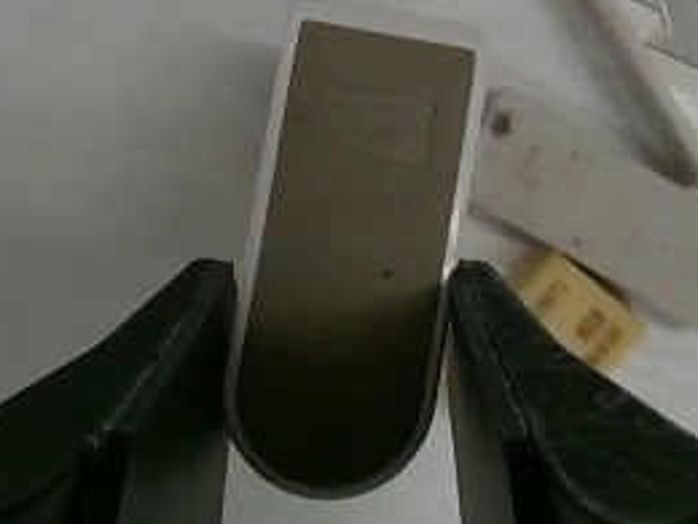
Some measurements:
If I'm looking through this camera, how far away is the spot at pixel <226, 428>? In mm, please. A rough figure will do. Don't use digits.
one hundred thirty-eight millimetres
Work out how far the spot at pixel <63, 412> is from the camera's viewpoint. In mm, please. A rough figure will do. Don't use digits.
ninety-two millimetres
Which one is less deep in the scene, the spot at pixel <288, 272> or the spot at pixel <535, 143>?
the spot at pixel <288, 272>
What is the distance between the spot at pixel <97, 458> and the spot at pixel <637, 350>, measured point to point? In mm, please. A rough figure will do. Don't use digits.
one hundred thirty-two millimetres
